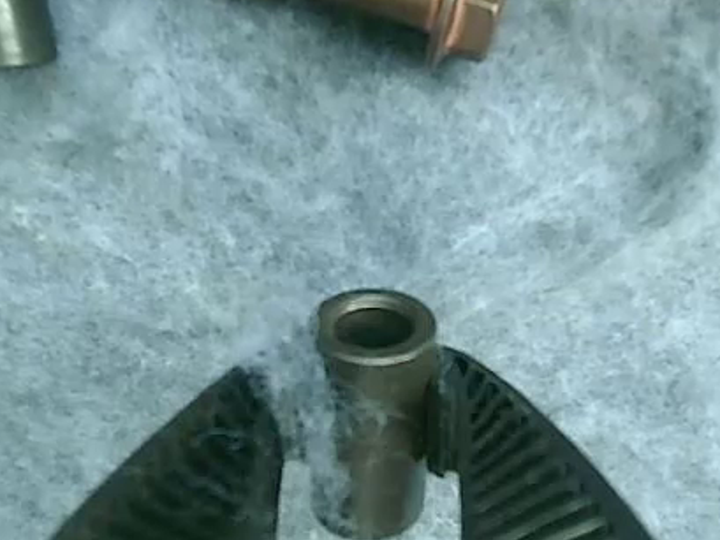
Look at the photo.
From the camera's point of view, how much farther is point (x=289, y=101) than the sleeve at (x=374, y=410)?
25mm
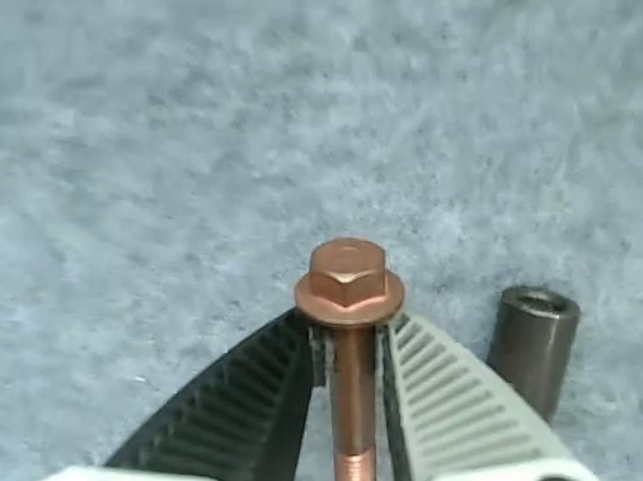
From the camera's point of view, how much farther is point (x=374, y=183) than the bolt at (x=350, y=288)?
30mm
